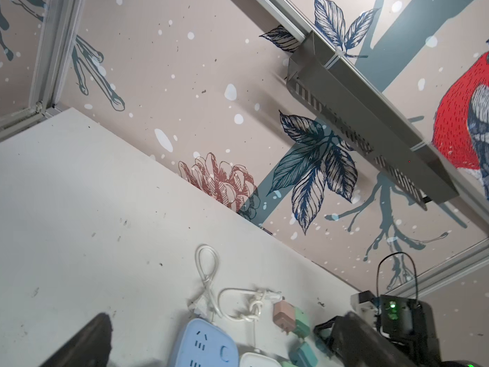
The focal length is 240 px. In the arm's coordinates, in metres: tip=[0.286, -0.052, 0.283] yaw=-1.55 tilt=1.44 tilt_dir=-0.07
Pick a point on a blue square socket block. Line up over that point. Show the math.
Blue square socket block: pixel (205, 358)
Where the gripper would land: below the image
Offset right in the image ~ 0.141 m
Offset up in the image ~ 0.094 m
Image right, in the arm's axes = (cos(yaw), sin(yaw)) = (cos(-1.55), sin(-1.55)) = (0.021, -1.000)
Image up, in the arm's axes = (-sin(yaw), cos(yaw)) = (1.000, 0.021)
Move = offset right * image right + offset up * image up = 0.141 * (0.021, -1.000) + 0.094 * (1.000, 0.021) = (0.097, -0.139) m
Goal = tip + move = (0.286, -0.052) + (0.097, -0.139) = (0.383, -0.191) m
Distance to move = sqrt(0.097**2 + (-0.139)**2) = 0.169 m
Lined up before moving (within 0.02 m)? 0.169 >= 0.02, so no
